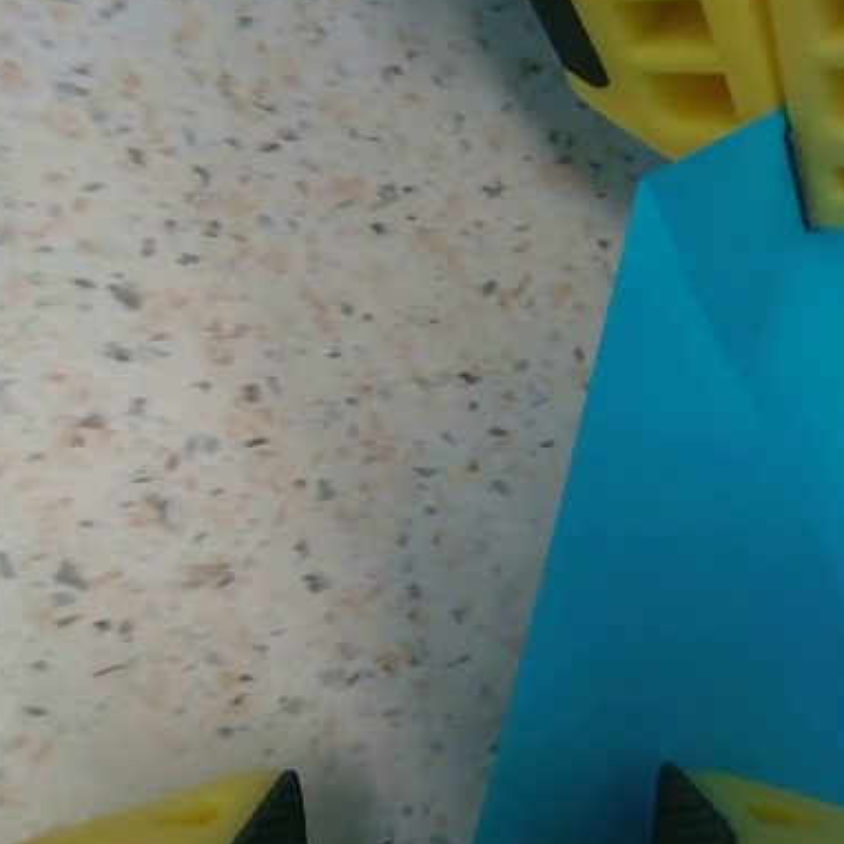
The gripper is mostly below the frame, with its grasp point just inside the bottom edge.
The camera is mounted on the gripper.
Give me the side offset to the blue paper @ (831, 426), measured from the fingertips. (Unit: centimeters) right: 5.1
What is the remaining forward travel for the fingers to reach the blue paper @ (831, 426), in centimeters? 4.9
